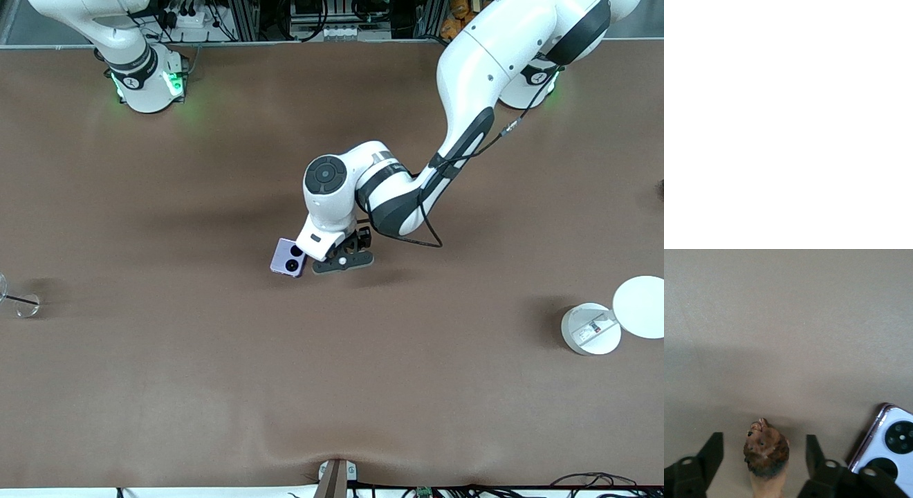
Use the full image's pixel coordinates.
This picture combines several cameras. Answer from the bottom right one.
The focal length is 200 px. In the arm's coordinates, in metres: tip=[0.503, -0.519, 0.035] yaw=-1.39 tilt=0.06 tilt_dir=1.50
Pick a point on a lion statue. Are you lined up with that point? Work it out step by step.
Lion statue: pixel (766, 451)
Where the gripper would land: (764, 451)
Gap right in the image: about 0.004 m
Gap up in the image: about 0.011 m
Image right, in the arm's axes = (cos(yaw), sin(yaw)) = (cos(-1.39), sin(-1.39)) = (0.180, -0.984)
Image up, in the arm's axes = (-sin(yaw), cos(yaw)) = (0.984, 0.180)
Move = gap right * image right + gap up * image up = 0.004 * (0.180, -0.984) + 0.011 * (0.984, 0.180) = (0.012, -0.002) m
New position = tip + move = (0.503, -0.519) + (0.012, -0.002) = (0.515, -0.521) m
Distance to move = sqrt(0.012^2 + (-0.002)^2) = 0.012 m
Lined up (within 0.02 m)? 0.012 < 0.02, so yes
